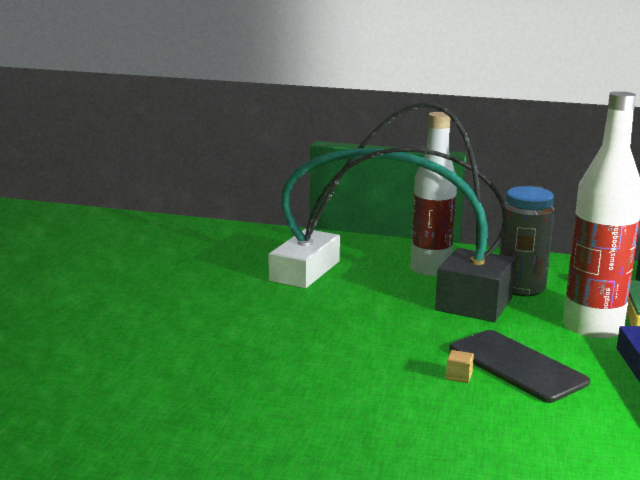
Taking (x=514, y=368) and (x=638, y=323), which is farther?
(x=638, y=323)

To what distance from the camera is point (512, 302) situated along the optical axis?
1260 mm

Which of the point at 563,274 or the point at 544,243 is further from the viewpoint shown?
the point at 563,274

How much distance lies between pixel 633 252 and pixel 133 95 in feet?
15.55

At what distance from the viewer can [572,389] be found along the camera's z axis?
3.373ft

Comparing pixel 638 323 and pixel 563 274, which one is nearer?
pixel 638 323

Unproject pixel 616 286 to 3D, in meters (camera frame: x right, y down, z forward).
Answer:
(0.364, 0.057, 1.139)

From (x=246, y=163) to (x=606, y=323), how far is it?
3.16 metres

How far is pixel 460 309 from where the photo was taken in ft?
3.98

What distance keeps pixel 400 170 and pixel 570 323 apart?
2.02 m

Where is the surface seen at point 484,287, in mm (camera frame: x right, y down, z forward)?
(211, 61, 1189)

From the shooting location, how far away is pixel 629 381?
41.74 inches

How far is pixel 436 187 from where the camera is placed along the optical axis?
51.06 inches

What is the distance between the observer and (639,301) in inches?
46.80

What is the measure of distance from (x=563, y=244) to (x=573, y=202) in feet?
1.64

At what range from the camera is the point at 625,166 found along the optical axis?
3.605 ft

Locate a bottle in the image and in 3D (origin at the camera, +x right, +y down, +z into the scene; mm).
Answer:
[433, 204], at (160, -50, 1306)

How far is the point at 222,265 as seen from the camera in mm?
1372
